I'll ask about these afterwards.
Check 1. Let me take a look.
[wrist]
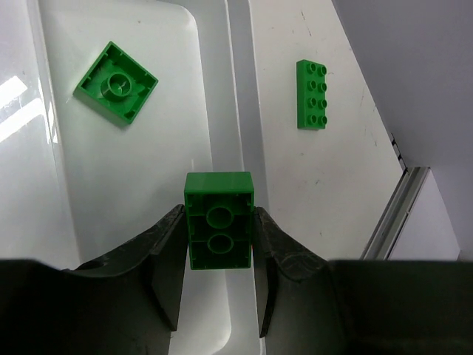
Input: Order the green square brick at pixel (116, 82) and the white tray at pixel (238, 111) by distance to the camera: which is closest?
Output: The green square brick.
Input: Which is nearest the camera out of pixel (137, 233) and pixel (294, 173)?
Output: Pixel (137, 233).
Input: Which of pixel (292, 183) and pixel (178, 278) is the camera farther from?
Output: Pixel (292, 183).
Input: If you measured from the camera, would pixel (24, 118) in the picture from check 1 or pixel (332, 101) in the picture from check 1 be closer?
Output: Pixel (24, 118) in the picture from check 1.
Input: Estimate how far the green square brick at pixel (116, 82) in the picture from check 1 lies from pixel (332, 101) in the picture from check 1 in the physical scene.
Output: 0.230 m.
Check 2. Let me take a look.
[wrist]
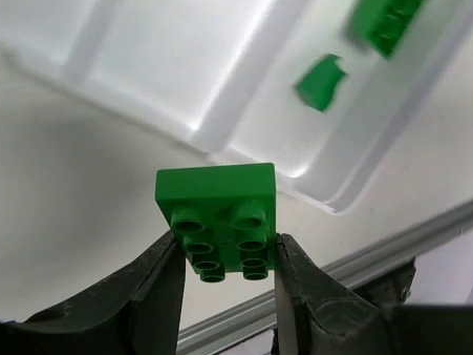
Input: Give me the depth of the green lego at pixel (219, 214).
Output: 0.112 m.
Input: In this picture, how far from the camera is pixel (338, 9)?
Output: 0.257 m.
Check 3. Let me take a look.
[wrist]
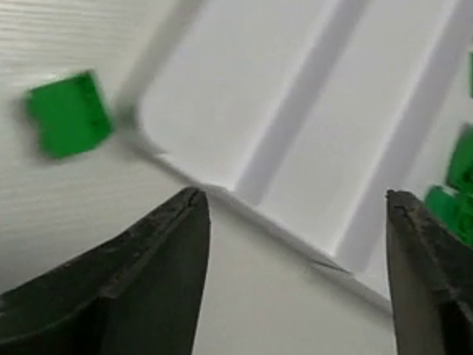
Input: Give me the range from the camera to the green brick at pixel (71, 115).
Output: 0.278 m.
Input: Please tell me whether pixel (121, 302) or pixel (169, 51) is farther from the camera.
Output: Pixel (169, 51).
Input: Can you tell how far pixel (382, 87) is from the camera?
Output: 0.396 m.
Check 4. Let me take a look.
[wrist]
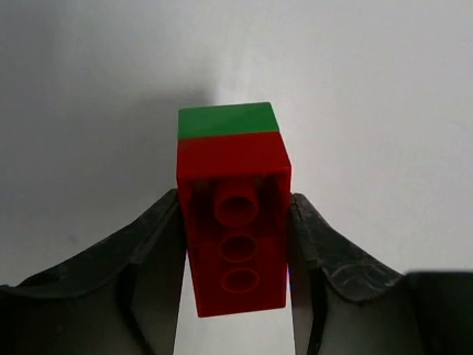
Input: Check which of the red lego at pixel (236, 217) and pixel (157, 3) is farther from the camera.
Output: Pixel (157, 3).
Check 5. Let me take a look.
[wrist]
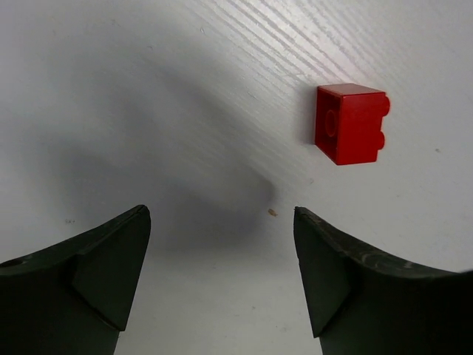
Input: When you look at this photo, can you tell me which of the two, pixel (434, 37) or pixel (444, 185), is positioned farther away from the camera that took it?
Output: Pixel (444, 185).
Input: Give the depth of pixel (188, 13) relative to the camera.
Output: 0.130 m.
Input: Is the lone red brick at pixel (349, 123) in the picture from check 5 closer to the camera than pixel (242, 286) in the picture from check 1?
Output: Yes.
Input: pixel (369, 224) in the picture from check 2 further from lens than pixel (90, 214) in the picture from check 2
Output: Yes.
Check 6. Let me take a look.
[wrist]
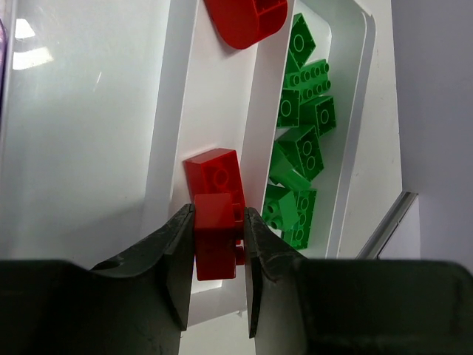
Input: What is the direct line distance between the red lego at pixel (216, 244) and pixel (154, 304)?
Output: 0.070 m.
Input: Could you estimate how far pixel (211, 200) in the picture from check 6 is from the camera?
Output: 0.148 m.
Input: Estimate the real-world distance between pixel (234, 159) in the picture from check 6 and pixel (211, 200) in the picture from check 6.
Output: 0.064 m.
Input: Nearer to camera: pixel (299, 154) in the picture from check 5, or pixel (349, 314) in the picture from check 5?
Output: Pixel (349, 314) in the picture from check 5.
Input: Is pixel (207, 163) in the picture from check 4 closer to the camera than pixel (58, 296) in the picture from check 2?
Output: Yes.
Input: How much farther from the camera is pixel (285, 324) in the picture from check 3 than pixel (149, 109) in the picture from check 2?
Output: 0.156 m.
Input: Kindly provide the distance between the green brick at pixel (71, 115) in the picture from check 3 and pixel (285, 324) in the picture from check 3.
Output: 0.179 m.
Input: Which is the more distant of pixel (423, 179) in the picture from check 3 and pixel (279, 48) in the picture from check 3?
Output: Pixel (423, 179) in the picture from check 3.
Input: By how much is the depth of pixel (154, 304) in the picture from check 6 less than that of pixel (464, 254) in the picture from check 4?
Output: 0.180 m.
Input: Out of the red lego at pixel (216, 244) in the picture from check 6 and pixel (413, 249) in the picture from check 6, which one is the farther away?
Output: Pixel (413, 249) in the picture from check 6.
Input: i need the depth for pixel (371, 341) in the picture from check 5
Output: 0.070 m.
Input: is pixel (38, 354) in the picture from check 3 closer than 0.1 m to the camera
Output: Yes.
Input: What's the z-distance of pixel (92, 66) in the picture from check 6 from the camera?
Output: 0.157 m.
